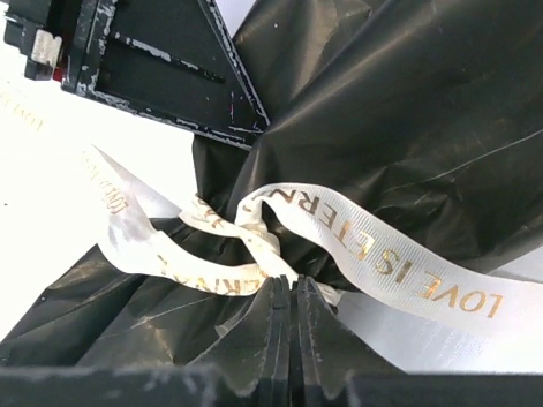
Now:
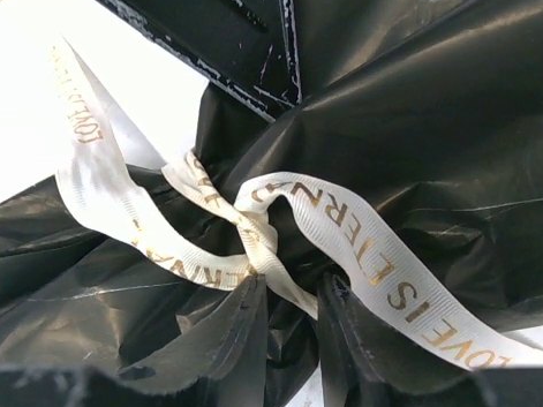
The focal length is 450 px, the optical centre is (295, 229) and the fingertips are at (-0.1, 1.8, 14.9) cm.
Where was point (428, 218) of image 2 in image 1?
[401, 194]
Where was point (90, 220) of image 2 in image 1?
[128, 266]
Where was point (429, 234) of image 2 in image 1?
[405, 207]
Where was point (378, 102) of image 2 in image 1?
[325, 106]
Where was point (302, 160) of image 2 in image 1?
[281, 173]
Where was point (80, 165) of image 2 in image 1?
[113, 229]
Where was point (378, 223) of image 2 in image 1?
[351, 206]
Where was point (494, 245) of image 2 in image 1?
[461, 202]
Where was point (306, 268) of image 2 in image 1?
[313, 263]
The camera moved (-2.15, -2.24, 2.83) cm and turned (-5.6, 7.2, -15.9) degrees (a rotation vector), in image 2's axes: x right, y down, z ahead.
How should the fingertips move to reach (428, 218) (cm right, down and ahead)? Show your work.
Same point in image 1: (401, 194)
Lens distortion: small
With the camera's turn undone = (401, 194) rotated by (5.6, -7.2, 15.9) degrees = (356, 174)
Parallax in x = 356 - 428 = -72 px
Pixels from centre = 356 - 295 = 61 px
Depth = (focal length * move right - pixels from centre * move ahead) / parallax = (450 * (-2.15) - 61 * 2.83) / (-72) = (-967.5 - 172.63) / (-72) = -1140.13 / (-72) = 15.8 cm
Right of the camera = (x - centre x) * depth / focal length = (428 - 295) * 15.8 / 450 = 4.7 cm
Down from the camera = (y - centre y) * depth / focal length = (218 - 229) * 15.8 / 450 = -0.4 cm
From the fingertips = (right, down, depth) - fingertips = (4.7, -0.4, 15.8) - (-0.1, 1.8, 14.9) = (4.8, -2.2, 0.9) cm
Between the fingers? no
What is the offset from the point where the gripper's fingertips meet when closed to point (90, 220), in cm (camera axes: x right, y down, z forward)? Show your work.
Same point in image 1: (128, 266)
Lens distortion: small
With the camera's turn undone = (128, 266) rotated by (5.6, -7.2, 15.9) degrees = (63, 165)
Parallax in y = 165 - 220 = -55 px
Pixels from centre = 165 - 229 = -64 px
Depth = (focal length * move down - pixels from centre * move ahead) / parallax = (450 * (-2.24) - (-64) * 2.83) / (-55) = (-1008 - (-181.12)) / (-55) = -826.88 / (-55) = 15.0 cm
Right of the camera = (x - centre x) * depth / focal length = (90 - 295) * 15.0 / 450 = -6.8 cm
Down from the camera = (y - centre y) * depth / focal length = (220 - 229) * 15.0 / 450 = -0.3 cm
From the fingertips = (right, down, depth) - fingertips = (-6.8, -0.3, 15.0) - (-0.1, 1.8, 14.9) = (-6.7, -2.1, 0.1) cm
Between the fingers? no
